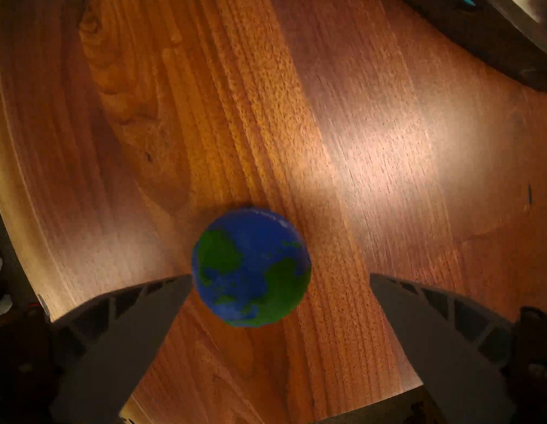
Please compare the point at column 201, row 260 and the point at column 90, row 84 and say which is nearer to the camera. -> The point at column 201, row 260.
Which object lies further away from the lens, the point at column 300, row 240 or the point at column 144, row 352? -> The point at column 300, row 240.
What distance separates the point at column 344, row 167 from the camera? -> 16.8 cm.
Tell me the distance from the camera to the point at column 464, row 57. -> 14.9 cm.
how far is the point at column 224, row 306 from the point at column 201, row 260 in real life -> 2.4 cm.
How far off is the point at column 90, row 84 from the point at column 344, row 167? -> 18.0 cm.
